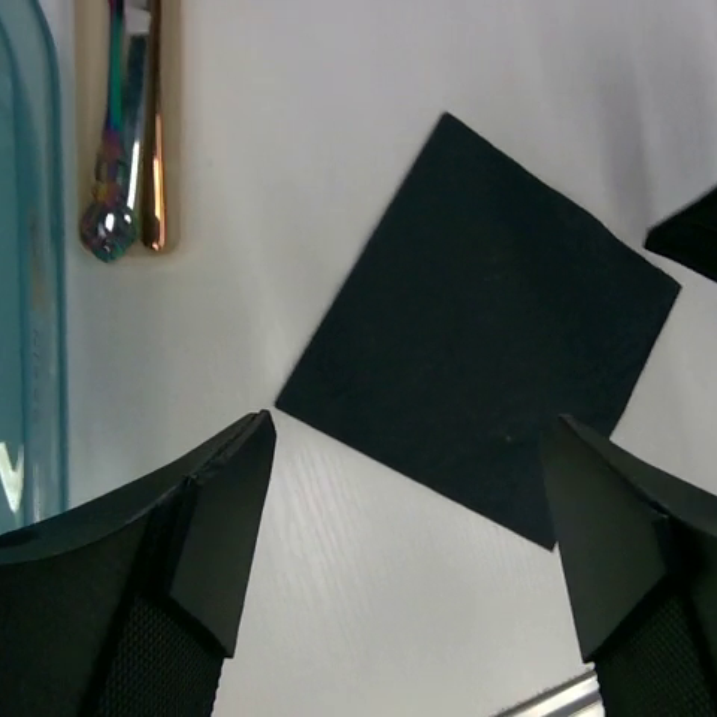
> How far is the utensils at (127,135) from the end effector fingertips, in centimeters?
23.5 cm.
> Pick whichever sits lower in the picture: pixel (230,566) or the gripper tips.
Pixel (230,566).
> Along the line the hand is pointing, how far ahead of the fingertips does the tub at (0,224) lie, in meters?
0.151 m.
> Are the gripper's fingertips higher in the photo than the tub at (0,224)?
No.
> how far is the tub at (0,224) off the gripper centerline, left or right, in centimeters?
19.8 cm to the left.
